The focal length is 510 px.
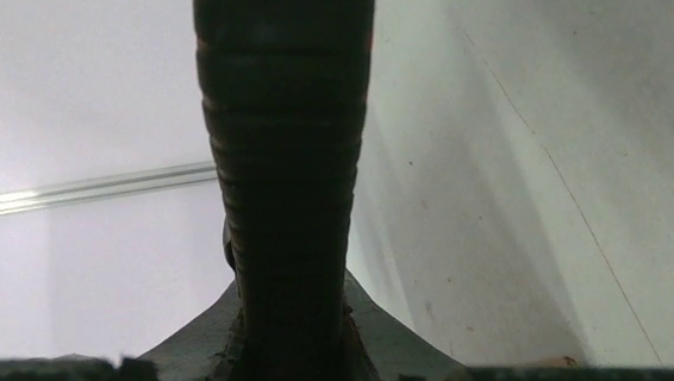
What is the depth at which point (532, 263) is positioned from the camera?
21.3 centimetres

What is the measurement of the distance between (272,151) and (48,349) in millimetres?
886

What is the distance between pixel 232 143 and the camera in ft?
0.213

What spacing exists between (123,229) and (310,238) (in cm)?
90.2

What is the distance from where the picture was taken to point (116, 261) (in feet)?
2.832

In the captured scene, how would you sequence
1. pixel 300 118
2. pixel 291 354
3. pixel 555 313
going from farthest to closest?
pixel 555 313 → pixel 291 354 → pixel 300 118

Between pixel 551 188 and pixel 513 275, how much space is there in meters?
0.051

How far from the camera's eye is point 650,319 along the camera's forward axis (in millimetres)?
157

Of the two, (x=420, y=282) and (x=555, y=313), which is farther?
(x=420, y=282)

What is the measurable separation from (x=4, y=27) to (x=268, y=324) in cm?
63.9

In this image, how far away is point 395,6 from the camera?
1.039 feet

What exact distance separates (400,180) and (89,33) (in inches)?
18.33

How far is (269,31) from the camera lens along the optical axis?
58mm

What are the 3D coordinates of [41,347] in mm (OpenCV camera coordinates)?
(-478, 252, 778)

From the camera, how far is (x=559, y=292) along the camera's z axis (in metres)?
0.198

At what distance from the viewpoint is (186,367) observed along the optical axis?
7.6 centimetres

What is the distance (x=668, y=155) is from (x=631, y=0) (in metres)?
0.044

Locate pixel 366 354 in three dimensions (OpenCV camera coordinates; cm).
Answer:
(0.5, 2.7, 8.3)

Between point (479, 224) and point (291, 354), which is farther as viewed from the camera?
point (479, 224)

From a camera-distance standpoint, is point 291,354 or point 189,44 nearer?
point 291,354

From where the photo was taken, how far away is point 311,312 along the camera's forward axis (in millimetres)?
85

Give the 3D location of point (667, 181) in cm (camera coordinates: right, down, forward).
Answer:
(8.9, -0.2, 14.5)

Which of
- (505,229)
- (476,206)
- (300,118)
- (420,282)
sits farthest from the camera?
(420,282)
